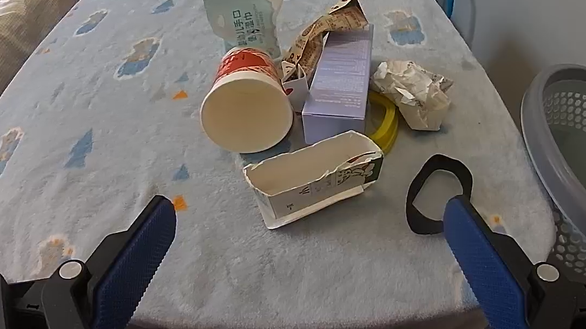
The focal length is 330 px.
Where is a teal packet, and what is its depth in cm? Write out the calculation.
Pixel: (243, 18)
Edges: (205, 9), (276, 18)
Apparent span = sqrt((276 - 205)^2 + (18 - 9)^2) = 72 px
Real span: about 6.3 cm
Depth = focal length * real span / apparent span = 330 * 6.3 / 72 = 28.9 cm
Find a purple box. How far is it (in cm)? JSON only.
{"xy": [336, 103], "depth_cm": 23.6}
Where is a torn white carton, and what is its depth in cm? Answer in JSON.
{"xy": [297, 184], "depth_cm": 20.1}
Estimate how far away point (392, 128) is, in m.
0.273
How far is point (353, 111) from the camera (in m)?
0.228
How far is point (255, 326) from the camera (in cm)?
17.6
